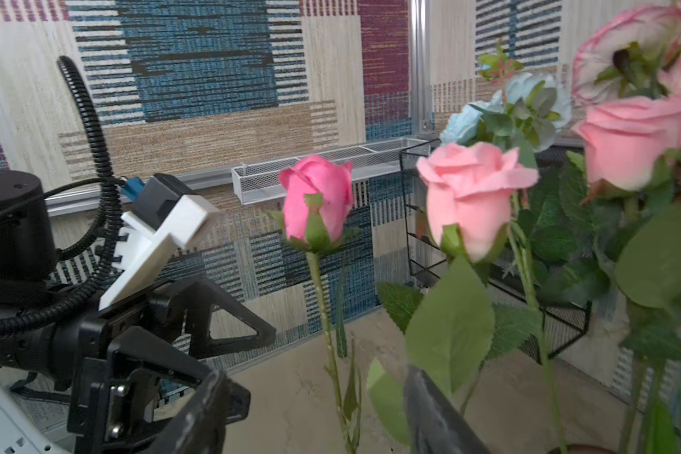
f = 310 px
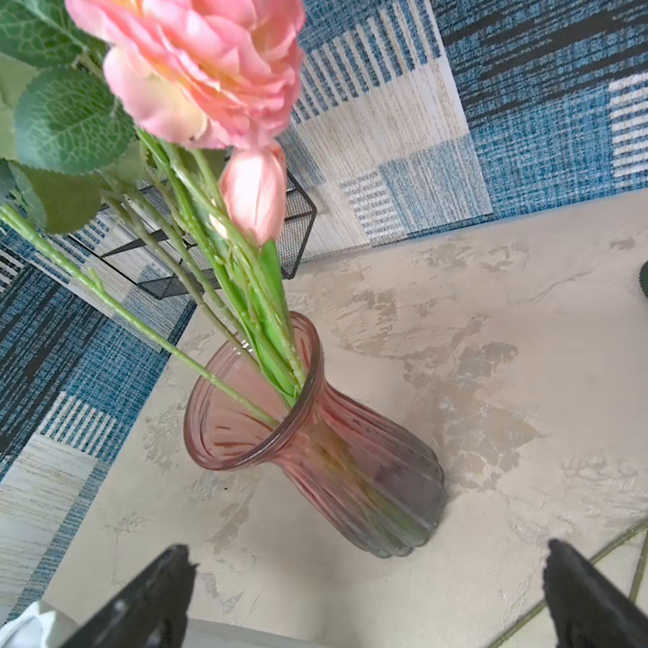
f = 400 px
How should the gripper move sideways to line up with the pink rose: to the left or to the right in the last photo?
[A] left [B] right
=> [A] left
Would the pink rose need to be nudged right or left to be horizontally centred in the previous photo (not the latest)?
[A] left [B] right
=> [A] left
